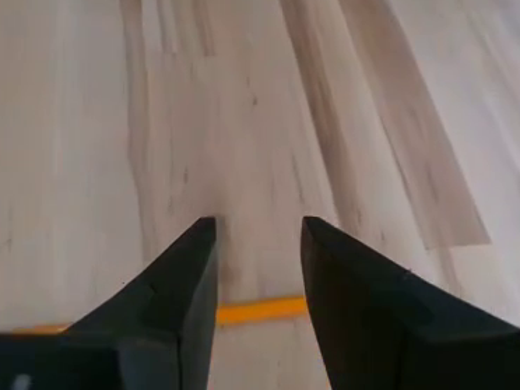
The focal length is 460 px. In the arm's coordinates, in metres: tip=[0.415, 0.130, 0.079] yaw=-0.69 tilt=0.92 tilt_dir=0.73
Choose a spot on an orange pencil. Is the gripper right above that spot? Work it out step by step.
Orange pencil: pixel (255, 311)
Going straight down, the gripper lands at: (207, 311)
Offset right in the image ≈ 0.020 m
Offset up in the image ≈ 0.001 m
Image right, in the arm's axes = (cos(yaw), sin(yaw)) = (cos(-0.69), sin(-0.69)) = (0.771, -0.637)
Image up, in the arm's axes = (-sin(yaw), cos(yaw)) = (0.637, 0.771)
Move = offset right × image right + offset up × image up = 0.020 × (0.771, -0.637) + 0.001 × (0.637, 0.771) = (0.016, -0.012) m
Target = tip + move = (0.415, 0.130) + (0.016, -0.012) = (0.431, 0.118) m
Length of the move = √(0.016² + (-0.012)²) = 0.02000 m
Lined up (within 0.02 m)? 0.02000 ≥ 0.02, so no
